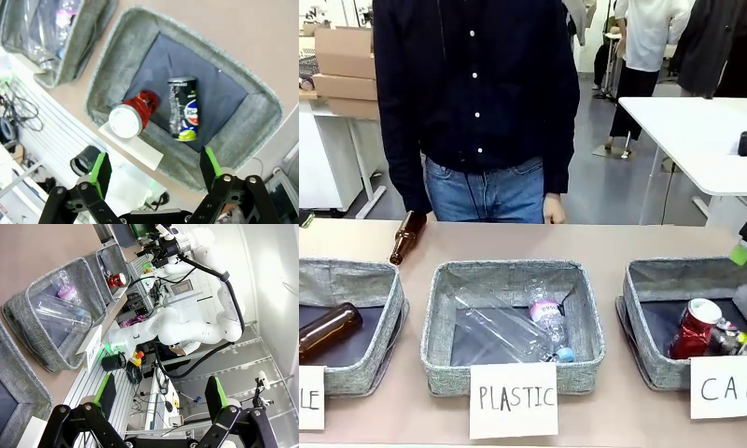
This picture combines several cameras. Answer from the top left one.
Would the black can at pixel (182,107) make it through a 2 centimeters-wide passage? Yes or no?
no
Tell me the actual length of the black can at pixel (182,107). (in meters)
around 0.114 meters
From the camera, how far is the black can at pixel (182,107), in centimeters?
The black can at pixel (182,107) sits about 28.6 centimeters away.
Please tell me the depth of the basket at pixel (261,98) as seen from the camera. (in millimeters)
Somewhere near 258 millimeters.
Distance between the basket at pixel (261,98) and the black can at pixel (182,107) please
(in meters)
I get 0.147 meters.
